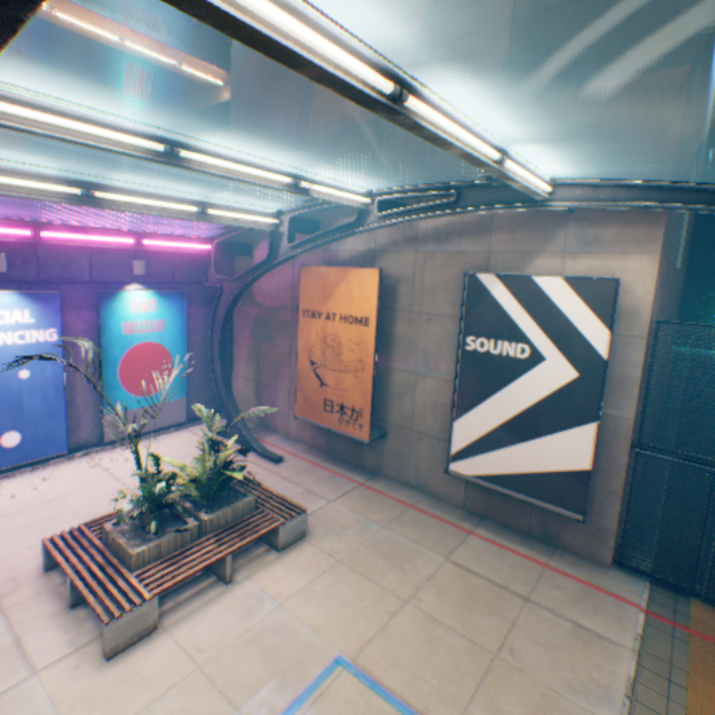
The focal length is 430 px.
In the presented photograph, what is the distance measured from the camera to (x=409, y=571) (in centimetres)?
823

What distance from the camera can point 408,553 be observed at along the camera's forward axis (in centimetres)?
871

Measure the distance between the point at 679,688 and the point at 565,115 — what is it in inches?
367

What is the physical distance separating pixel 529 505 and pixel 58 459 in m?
11.8

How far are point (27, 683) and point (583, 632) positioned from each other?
7.98 metres

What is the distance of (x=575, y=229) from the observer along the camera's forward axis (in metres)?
8.29

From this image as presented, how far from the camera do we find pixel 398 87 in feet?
11.2

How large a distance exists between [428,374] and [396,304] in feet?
6.41

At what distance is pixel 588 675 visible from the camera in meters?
6.44

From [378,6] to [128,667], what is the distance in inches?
550

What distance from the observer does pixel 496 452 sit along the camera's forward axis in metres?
8.95

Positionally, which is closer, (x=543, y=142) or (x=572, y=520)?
(x=543, y=142)

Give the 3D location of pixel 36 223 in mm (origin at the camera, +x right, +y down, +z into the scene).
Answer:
(-7728, -3228, 9738)

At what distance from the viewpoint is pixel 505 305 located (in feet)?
27.6

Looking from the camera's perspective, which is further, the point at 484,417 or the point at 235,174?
the point at 484,417

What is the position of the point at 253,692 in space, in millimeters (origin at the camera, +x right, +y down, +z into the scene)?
(-1367, 4329, 5720)

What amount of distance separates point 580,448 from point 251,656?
6334 millimetres

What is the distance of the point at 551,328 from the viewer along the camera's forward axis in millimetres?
7993

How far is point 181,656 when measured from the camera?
611 centimetres

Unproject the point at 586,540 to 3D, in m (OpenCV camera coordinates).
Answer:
(4.53, 3.62, 8.99)

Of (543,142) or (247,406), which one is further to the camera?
(247,406)

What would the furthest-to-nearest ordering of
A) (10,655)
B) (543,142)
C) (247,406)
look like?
(247,406) → (543,142) → (10,655)

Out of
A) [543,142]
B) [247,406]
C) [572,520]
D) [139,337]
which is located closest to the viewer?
[543,142]
